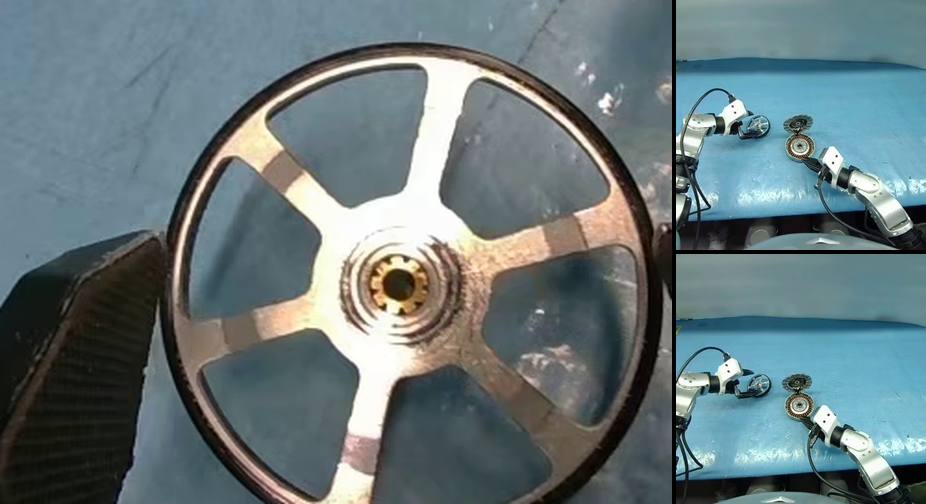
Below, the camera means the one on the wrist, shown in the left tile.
Q: Would the spot at pixel (136, 128) be farther from the viewpoint than the spoked rotor at (412, 293)?
A: yes
Q: Would the spot at pixel (278, 149) be farther from the viewpoint than the spot at pixel (219, 286)?
A: no
Q: Would the spot at pixel (189, 197) be farther from the viewpoint than the spot at pixel (113, 460)?
A: yes
